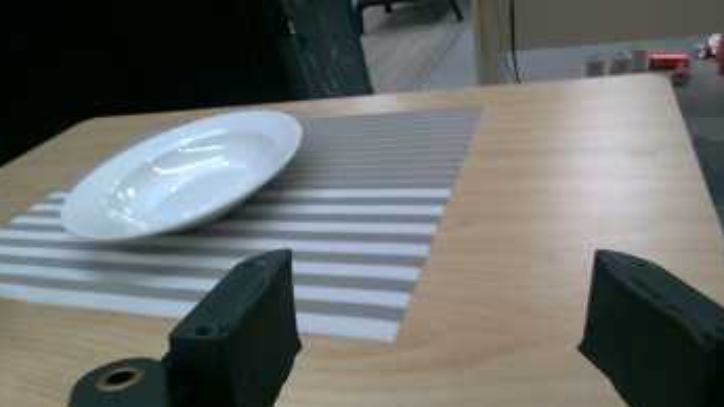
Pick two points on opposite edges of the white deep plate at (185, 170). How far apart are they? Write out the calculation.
Actual size ≈ 20.0 cm
Opposite edges: (62, 217), (301, 137)
Size in the image = √((301 − 62)² + (217 − 137)²) = 252 px
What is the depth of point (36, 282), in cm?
36.7
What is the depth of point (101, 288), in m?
0.341
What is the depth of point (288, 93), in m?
1.597
